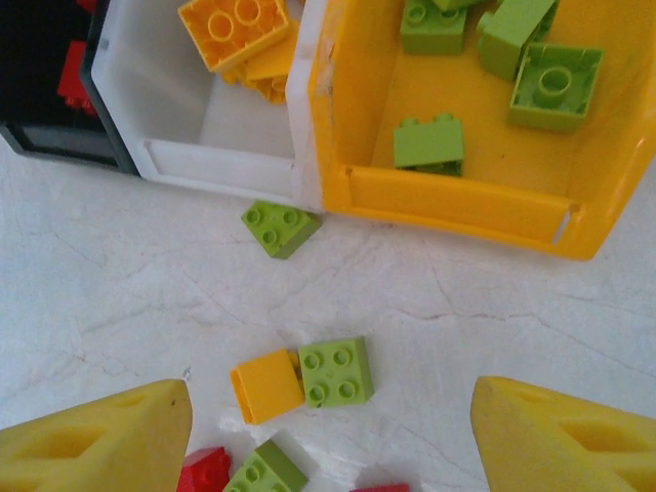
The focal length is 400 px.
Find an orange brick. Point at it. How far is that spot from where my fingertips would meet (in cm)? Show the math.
Where the fingertips would meet: at (329, 399), depth: about 9.3 cm
Orange brick: at (268, 384), depth: about 21.2 cm
Forward = object depth - fingertip depth = 21.2 - 9.3 = 11.9 cm
Right of the fingertips: about -3.1 cm
Down from the fingertips: about 3.8 cm
Total distance = sqrt(forward^2 + right^2 + down^2) = sqrt(11.9^2 + (-3.1)^2 + 3.8^2) = 12.9 cm
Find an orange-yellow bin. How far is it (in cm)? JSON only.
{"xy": [451, 200], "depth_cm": 17.2}
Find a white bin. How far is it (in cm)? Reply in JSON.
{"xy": [186, 134], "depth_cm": 25.6}
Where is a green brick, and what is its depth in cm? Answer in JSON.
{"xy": [335, 370], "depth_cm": 20.4}
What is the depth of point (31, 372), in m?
0.30
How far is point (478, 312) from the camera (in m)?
0.20
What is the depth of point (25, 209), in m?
0.32
